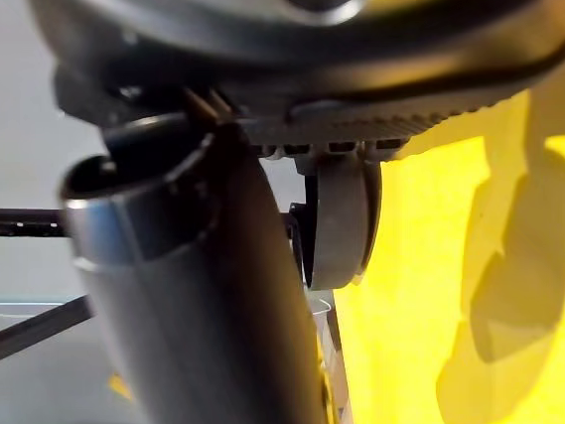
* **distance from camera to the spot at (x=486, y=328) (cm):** 8.5
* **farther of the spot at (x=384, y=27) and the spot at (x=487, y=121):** spot at (x=487, y=121)
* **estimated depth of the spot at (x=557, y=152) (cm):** 9.2
